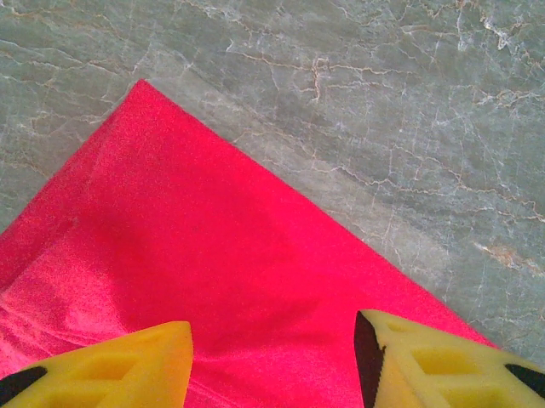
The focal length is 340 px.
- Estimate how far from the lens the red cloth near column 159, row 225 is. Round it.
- It's roughly 0.16m from the lens.
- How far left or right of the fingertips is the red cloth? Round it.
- It comes to 0.05m to the left.
